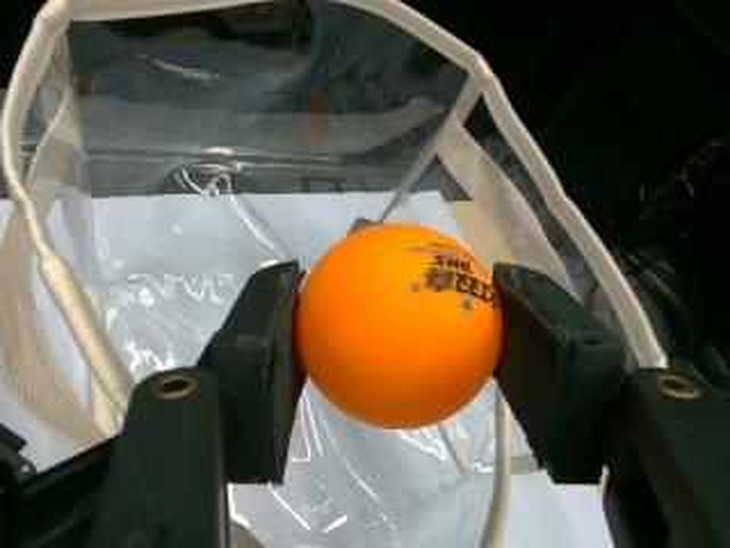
The spot at pixel (3, 450) vs the spot at pixel (341, 421): is the first one nearer the camera?
yes

Distance between the spot at pixel (576, 501) and the spot at pixel (621, 195) please
(in centimeters) Roughly is fine. Leave out the unit.
129

Say the depth of the spot at pixel (33, 28). (in centimeters) Roughly is fine. Leave out the unit.
16

Determine the distance from the spot at pixel (108, 389) to the spot at pixel (3, 450). (in centimeters) Roughly is fine. Leave out the unit.
14

